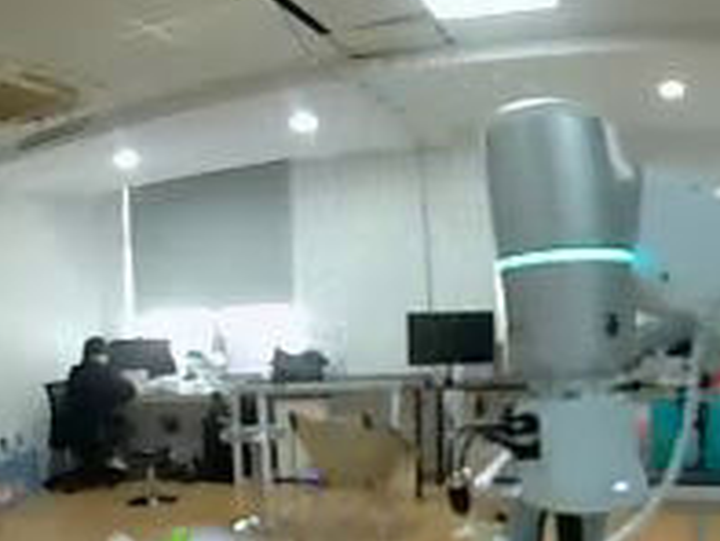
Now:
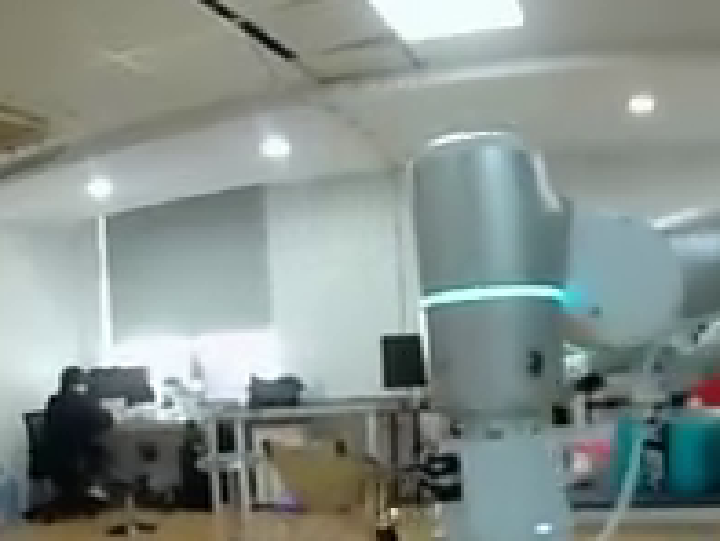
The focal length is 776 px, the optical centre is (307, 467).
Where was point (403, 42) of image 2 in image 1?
[436, 19]
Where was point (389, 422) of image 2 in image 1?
[413, 398]
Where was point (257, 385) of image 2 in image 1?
[281, 359]
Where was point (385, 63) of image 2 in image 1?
[417, 41]
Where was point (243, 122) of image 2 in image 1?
[271, 96]
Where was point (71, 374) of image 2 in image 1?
[93, 345]
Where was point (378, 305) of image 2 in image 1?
[403, 281]
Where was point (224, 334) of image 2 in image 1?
[247, 307]
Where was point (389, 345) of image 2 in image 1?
[414, 321]
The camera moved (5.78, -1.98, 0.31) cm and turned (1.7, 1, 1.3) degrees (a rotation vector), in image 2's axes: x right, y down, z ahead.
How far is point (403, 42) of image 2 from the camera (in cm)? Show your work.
Match in image 1: (436, 19)
Lens distortion: too large to triangulate
Depth: about 336.8 cm
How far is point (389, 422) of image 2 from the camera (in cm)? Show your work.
Match in image 1: (413, 398)
Lens distortion: small
Without the rotation = (413, 398) rotated by (-1.7, -1, -1.3) degrees = (398, 419)
Parallax in x = 398 - 389 = 9 px, too small to triangulate
Depth: about 515.2 cm
